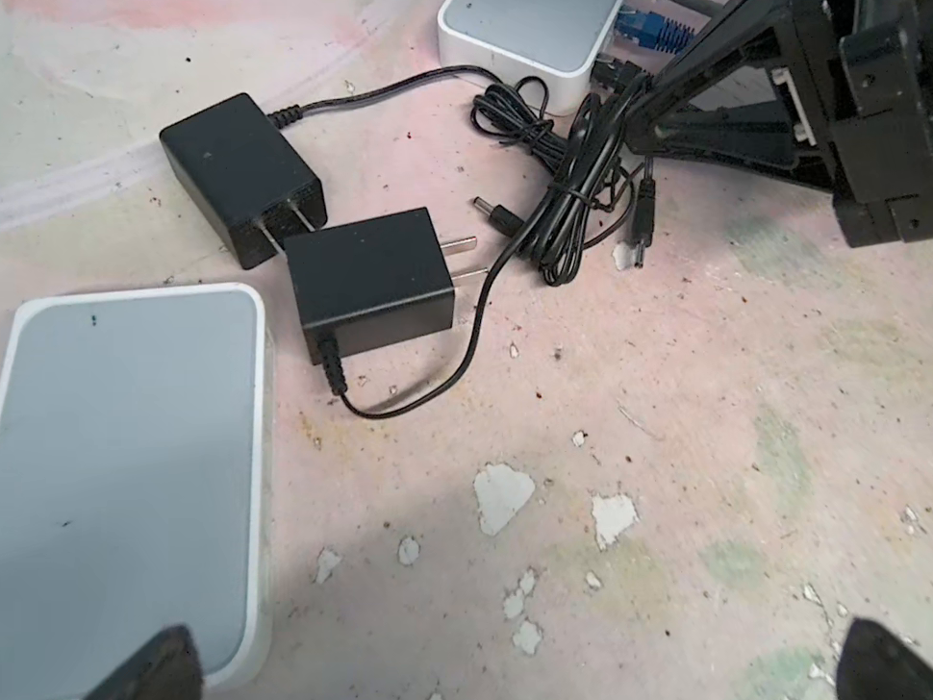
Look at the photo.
The side offset from the fingertips to the black plug at column 259, row 193 works out to 83 millimetres to the left.
The depth of the black plug at column 259, row 193 is 219 millimetres.
